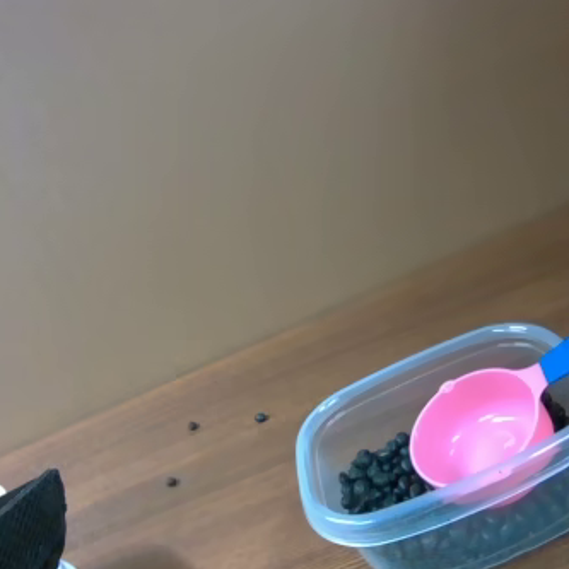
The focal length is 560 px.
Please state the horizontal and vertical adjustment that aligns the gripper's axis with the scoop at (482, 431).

78 mm to the right; 114 mm down

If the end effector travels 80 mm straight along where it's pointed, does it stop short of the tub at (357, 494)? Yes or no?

yes

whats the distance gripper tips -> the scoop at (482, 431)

about 220 mm

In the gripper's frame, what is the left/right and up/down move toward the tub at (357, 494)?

12 mm to the right; 156 mm down

